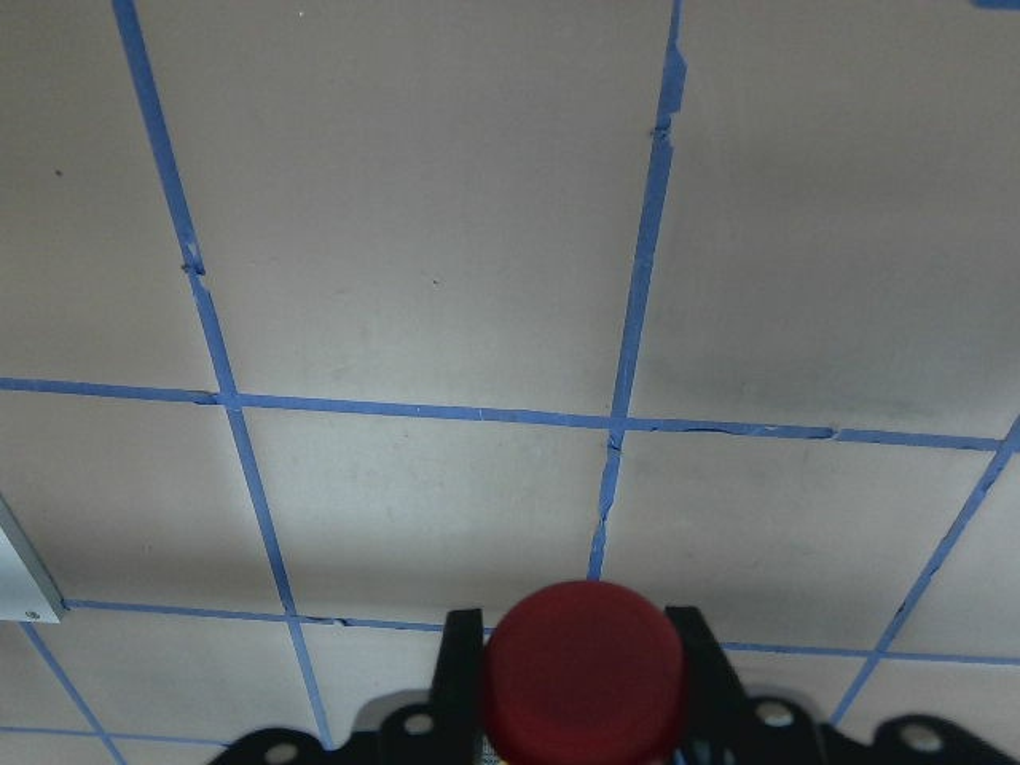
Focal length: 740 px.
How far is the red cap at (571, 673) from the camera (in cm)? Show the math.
Physical size ≈ 3.4 cm
Edge pixels: (485, 673), (682, 673)
Size in pixels = 682 − 485 = 197 px
Depth = focal length × physical size ÷ size in pixels = 740 × 3.4 ÷ 197 = 12.8 cm
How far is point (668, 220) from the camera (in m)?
0.37
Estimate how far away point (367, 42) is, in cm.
32.0
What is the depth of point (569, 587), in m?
0.14
